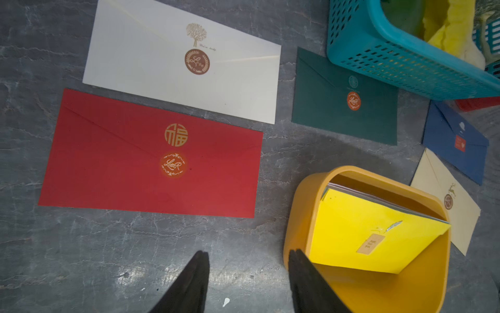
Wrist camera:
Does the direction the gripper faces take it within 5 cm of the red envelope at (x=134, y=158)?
No

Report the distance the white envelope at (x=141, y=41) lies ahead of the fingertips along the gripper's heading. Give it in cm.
17.1 cm

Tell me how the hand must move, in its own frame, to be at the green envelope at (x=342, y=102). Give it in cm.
15.4 cm to the right / 3.5 cm up / 22.8 cm forward

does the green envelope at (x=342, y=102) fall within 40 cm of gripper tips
Yes

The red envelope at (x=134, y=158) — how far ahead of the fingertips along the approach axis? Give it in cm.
11.0 cm

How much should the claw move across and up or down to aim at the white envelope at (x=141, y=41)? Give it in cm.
12.1 cm to the left / 10.8 cm up

